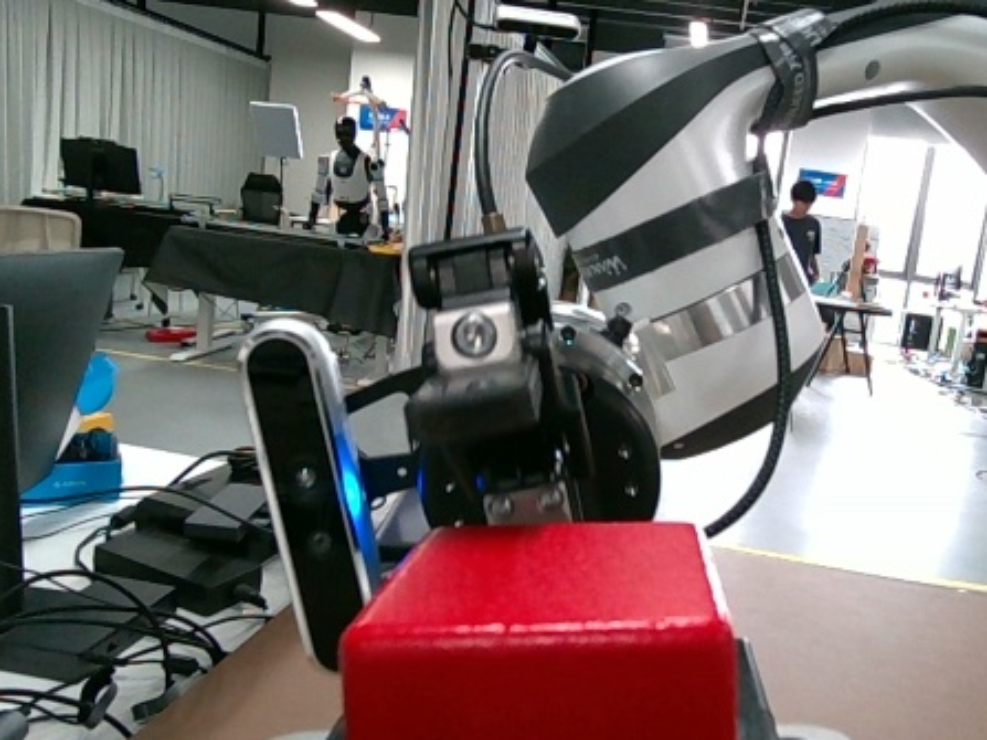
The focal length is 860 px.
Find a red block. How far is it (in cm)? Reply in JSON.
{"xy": [539, 683], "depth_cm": 11.0}
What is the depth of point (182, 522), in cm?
104.3
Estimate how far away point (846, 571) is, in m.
1.372
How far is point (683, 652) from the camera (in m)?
0.111
